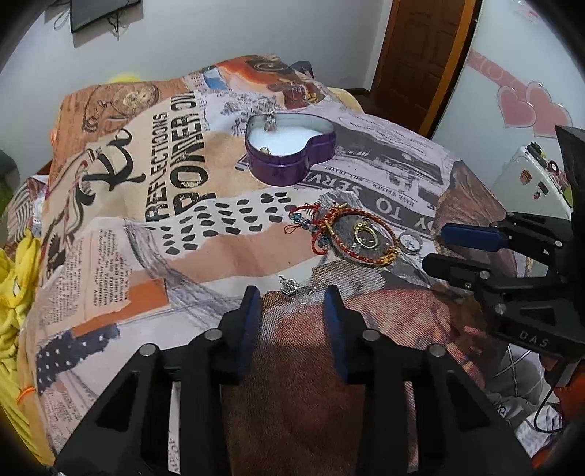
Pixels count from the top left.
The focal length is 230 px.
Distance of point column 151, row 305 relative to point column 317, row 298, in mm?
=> 101 mm
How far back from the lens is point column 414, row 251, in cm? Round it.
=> 16 cm
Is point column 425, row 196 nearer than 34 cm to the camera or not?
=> yes
